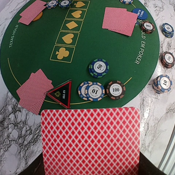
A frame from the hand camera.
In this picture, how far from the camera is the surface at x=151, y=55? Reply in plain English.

Seen from the camera, the surface at x=151, y=55 lies at a depth of 27.4 cm.

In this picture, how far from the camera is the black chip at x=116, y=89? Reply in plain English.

Seen from the camera, the black chip at x=116, y=89 lies at a depth of 25.1 cm.

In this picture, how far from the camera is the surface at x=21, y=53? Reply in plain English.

Seen from the camera, the surface at x=21, y=53 lies at a depth of 30.2 cm.

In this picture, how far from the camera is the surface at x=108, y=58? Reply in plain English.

Seen from the camera, the surface at x=108, y=58 lies at a depth of 28.0 cm.

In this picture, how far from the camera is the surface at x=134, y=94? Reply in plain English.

Seen from the camera, the surface at x=134, y=94 lies at a depth of 26.0 cm.

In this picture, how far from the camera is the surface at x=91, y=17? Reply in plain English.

Seen from the camera, the surface at x=91, y=17 lies at a depth of 30.9 cm.

